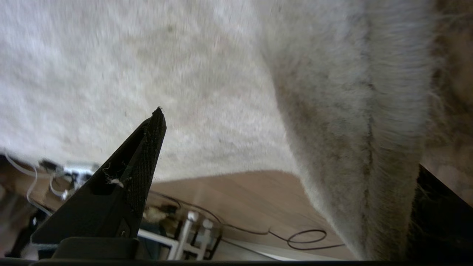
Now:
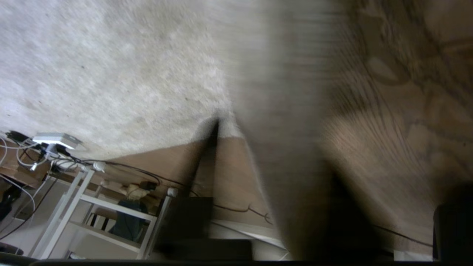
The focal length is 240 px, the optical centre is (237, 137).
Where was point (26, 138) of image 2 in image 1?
[56, 166]
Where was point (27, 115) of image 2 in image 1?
[62, 148]
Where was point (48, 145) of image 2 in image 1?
[79, 174]
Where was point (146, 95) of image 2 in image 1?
[181, 137]
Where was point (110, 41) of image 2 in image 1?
[155, 96]
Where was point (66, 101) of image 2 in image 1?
[102, 139]
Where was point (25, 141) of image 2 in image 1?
[55, 168]
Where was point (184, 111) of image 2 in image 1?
[216, 150]
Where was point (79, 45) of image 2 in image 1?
[126, 98]
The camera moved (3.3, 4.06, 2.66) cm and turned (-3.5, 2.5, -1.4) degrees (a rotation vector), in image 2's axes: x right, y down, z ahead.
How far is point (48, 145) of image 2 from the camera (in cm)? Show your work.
In image 1: (79, 174)
Lens distortion: small
Without the rotation = (79, 174) rotated by (3.5, -2.5, 1.4) degrees = (64, 156)
Disparity in x = 64 - 48 = 16 px
Pixels from centre = 64 - 237 = -173 px
Depth = (focal length * move right - pixels from centre * move ahead) / disparity = (240 * 3.3 - (-173) * 2.66) / 16 = (792 - (-460.18)) / 16 = 1252.18 / 16 = 78.3 cm
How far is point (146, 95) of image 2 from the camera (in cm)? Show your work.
In image 1: (181, 137)
Lens distortion: small
Without the rotation = (181, 137) rotated by (3.5, -2.5, 1.4) degrees = (170, 121)
Disparity in y = 121 - 95 = 26 px
Pixels from centre = 121 - 137 = -16 px
Depth = (focal length * move down - pixels from centre * move ahead) / disparity = (240 * 4.06 - (-16) * 2.66) / 26 = (974.4 - (-42.56)) / 26 = 1016.96 / 26 = 39.1 cm
